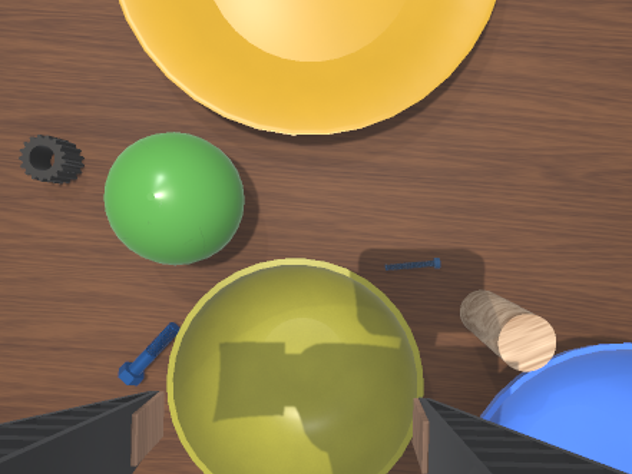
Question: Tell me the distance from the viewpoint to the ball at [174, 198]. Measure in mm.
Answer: About 211 millimetres.

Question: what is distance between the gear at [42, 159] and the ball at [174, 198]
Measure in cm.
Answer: About 11.3 centimetres.

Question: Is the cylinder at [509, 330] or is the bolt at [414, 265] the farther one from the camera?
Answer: The bolt.

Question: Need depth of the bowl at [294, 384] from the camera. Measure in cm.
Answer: About 27.5 centimetres.

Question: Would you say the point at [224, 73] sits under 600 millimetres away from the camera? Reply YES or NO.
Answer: YES.

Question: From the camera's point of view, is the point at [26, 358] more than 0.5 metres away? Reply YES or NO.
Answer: NO.

